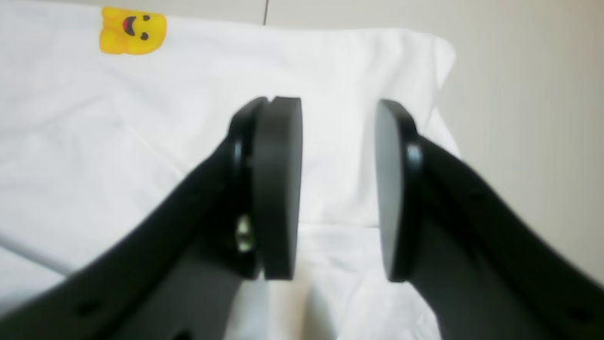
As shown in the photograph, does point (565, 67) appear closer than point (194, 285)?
No

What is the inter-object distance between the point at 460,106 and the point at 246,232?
0.210m

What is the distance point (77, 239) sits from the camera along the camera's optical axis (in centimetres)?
17.2

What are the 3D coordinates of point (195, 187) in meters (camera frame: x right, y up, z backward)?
(-0.021, -0.003, -0.086)

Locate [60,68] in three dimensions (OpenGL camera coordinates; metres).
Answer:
(-0.123, 0.052, -0.225)

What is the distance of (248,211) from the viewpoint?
0.095 metres

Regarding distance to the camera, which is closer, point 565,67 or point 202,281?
point 202,281

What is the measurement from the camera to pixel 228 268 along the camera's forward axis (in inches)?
3.64

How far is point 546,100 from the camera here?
277 millimetres

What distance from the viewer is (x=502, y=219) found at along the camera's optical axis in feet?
0.234

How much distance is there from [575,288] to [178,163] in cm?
17.7

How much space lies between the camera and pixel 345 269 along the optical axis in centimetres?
20.6

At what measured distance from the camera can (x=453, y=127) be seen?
255 millimetres

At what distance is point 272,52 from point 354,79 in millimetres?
51

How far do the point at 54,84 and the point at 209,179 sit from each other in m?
0.174

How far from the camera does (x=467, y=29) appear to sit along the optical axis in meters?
0.293

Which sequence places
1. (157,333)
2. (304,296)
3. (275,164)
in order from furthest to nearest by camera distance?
1. (304,296)
2. (275,164)
3. (157,333)

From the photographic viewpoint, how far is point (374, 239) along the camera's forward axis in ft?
0.693

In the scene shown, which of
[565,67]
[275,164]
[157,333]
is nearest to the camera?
[157,333]

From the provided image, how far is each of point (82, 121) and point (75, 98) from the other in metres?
0.033

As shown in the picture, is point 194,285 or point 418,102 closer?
point 194,285

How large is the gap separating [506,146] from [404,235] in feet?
0.646

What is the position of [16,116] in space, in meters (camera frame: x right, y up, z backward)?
(-0.136, 0.026, -0.211)
